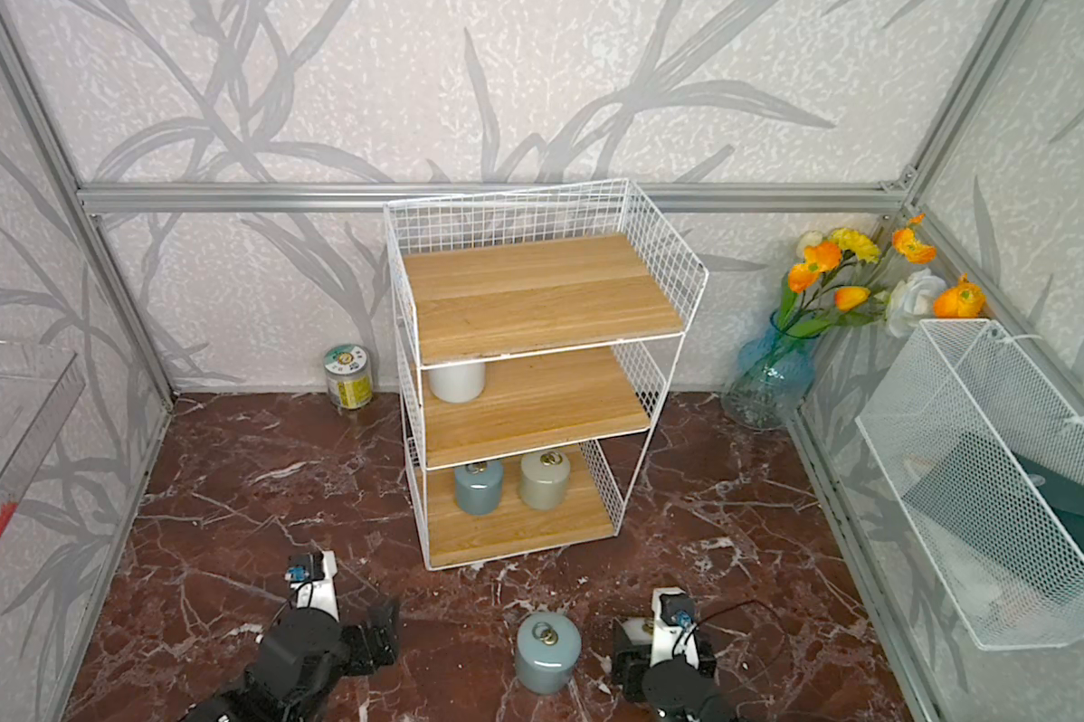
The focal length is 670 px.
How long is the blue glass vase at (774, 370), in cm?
21.7
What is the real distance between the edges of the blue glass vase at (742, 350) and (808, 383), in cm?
11.6
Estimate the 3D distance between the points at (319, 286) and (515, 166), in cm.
37.1
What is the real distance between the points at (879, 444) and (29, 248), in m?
1.160
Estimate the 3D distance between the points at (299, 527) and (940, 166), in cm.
105.4
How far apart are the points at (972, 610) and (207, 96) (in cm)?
110.7
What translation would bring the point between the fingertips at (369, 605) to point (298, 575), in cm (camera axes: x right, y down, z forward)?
-5.9, -6.0, -12.3
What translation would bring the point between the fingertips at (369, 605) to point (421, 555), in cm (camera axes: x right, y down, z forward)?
5.4, -3.2, 18.1
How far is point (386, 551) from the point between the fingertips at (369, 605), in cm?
20.8
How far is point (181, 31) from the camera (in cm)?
81.7
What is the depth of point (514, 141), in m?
0.931
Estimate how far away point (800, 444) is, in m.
1.183
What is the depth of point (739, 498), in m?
1.089
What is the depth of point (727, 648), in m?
0.919
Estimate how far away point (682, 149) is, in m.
0.936
